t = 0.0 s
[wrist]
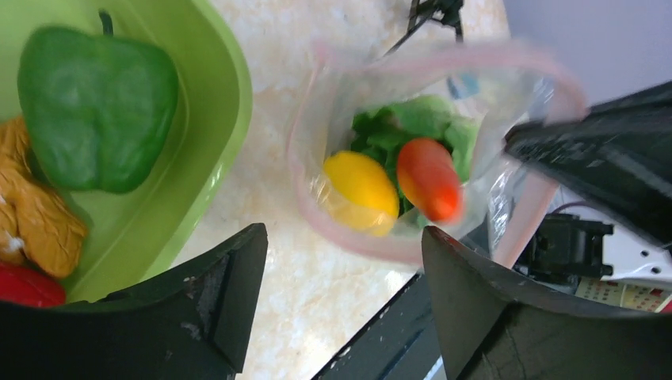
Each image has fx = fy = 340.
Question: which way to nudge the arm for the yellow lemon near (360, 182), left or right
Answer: right

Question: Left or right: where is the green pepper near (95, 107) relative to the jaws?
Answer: left

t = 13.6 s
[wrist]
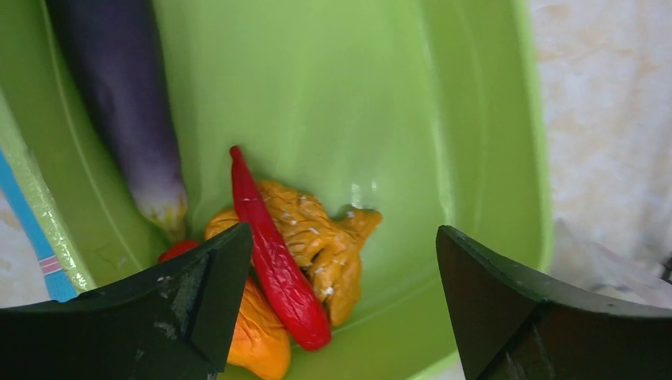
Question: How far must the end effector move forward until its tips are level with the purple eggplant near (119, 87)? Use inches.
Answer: 3.1 inches

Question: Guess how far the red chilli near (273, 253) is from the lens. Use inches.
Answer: 8.6 inches

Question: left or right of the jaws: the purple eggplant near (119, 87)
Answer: left

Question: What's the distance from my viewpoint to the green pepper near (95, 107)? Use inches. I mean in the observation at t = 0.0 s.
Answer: 6.7 inches

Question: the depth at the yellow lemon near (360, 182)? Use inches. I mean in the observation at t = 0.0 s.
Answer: 10.4 inches

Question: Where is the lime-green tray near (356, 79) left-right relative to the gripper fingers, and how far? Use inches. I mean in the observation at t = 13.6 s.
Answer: 0.5 inches to the right

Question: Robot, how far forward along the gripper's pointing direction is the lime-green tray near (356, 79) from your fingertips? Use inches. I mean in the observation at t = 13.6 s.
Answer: 6.0 inches

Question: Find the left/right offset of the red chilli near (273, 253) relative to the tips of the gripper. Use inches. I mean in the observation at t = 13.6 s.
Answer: 1.7 inches to the left

